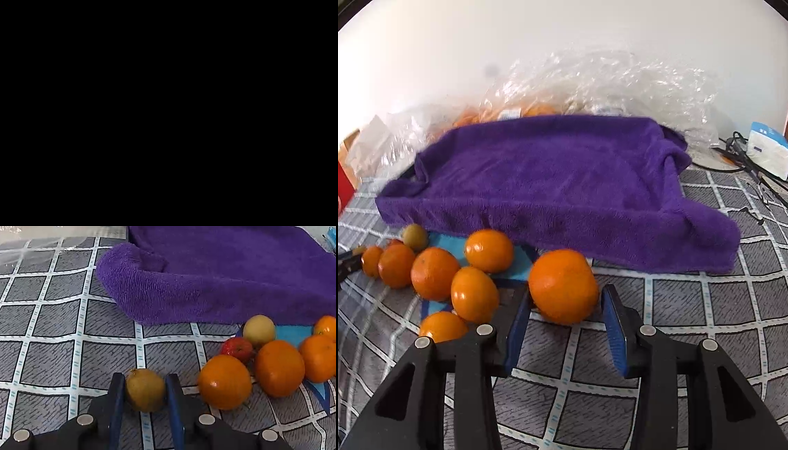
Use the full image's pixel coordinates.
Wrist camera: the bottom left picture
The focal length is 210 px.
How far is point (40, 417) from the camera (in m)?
0.104
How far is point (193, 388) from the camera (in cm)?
12.5
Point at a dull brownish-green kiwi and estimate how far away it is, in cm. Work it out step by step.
Location: (146, 390)
Edges: (145, 368), (145, 412)
Apparent size = 412 - 368 = 44 px
Actual size: about 2.4 cm
Distance = focal length * actual size / apparent size = 210 * 2.4 / 44 = 11.5 cm
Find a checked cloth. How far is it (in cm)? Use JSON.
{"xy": [11, 328], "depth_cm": 14.3}
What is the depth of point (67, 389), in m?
0.116
